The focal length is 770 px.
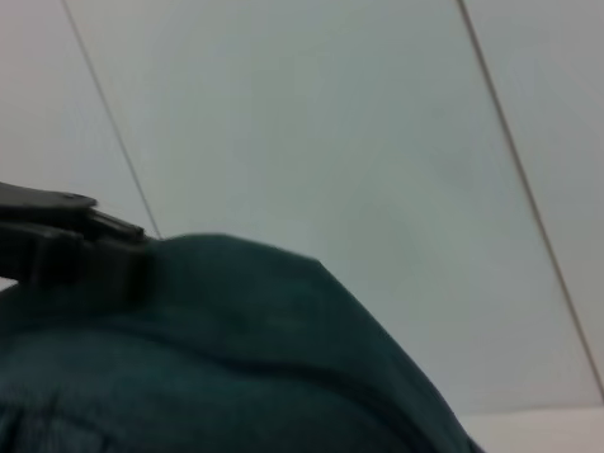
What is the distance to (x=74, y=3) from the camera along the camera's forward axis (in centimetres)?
67.5

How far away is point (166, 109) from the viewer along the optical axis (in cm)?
64.9

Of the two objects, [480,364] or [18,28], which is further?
[18,28]

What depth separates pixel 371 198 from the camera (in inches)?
21.77

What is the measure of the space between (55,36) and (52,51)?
16 millimetres

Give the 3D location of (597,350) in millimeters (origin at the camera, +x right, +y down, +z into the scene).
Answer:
(187, 79, 490)

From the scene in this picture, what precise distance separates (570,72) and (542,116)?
0.030m

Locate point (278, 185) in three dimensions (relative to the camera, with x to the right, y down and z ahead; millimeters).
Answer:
(-18, -32, 601)

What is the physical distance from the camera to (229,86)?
60.0 cm

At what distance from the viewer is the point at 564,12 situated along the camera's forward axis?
0.435 metres

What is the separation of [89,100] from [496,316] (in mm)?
412

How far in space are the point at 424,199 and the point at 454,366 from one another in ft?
0.410

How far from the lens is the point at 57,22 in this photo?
696mm

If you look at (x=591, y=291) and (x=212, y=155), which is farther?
(x=212, y=155)

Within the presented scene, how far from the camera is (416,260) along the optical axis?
1.795 feet

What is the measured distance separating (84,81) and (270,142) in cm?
21.5

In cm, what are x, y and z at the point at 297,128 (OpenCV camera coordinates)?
(-0.3, -7.3, 57.2)

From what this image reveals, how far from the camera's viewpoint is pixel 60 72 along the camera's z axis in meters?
0.716

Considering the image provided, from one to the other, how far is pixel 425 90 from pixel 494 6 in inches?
2.74

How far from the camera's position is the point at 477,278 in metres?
0.523

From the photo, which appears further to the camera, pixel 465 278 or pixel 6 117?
pixel 6 117
